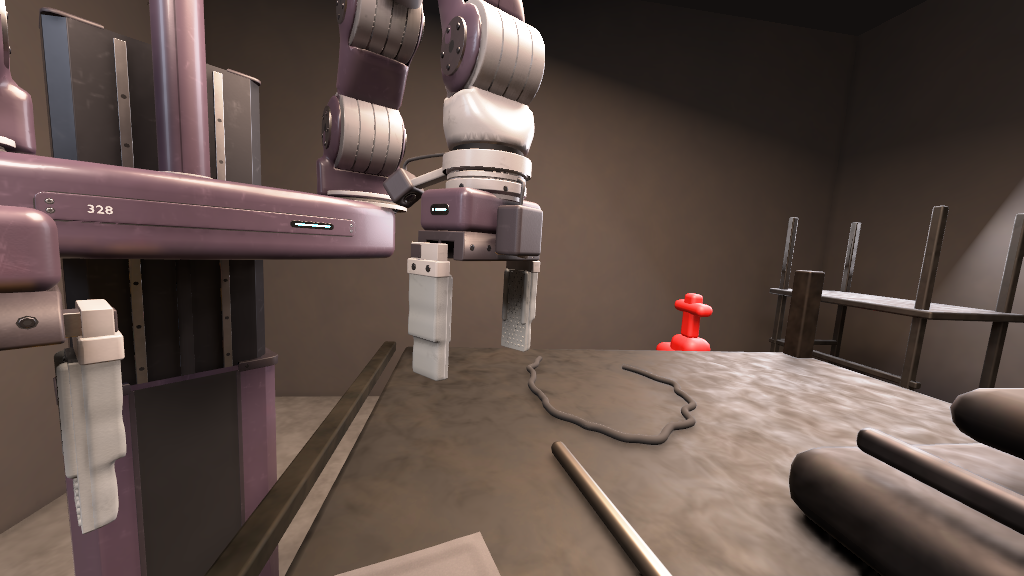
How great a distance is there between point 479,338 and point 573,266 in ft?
2.85

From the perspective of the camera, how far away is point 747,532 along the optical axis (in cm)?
42.2

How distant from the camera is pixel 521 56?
0.25 m

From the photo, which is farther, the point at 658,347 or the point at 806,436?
the point at 658,347

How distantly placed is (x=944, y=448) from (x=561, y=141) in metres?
2.42

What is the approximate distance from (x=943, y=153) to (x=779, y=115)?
0.94 metres

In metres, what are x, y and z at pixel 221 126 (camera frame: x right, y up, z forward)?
(-0.435, 0.242, 0.541)

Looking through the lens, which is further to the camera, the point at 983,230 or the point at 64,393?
the point at 983,230

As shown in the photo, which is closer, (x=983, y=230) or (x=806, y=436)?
(x=806, y=436)

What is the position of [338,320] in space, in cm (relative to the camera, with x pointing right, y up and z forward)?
(-119.0, -22.3, 247.5)

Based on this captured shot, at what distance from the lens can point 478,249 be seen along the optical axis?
25.3 cm

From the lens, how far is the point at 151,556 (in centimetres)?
53.4

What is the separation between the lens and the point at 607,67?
2514mm

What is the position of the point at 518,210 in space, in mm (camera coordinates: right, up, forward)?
(5, 54, 251)

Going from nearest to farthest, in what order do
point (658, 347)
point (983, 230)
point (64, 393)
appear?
point (64, 393)
point (658, 347)
point (983, 230)

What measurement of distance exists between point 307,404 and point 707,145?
3.37 m

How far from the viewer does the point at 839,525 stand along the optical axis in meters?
0.39

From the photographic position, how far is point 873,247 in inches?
101.71

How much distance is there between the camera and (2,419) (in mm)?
1276

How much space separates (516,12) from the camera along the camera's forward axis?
0.912 feet

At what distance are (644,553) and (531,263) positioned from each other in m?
0.31

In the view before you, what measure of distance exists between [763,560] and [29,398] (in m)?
2.30

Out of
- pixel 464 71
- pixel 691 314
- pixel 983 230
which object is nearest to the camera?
pixel 464 71
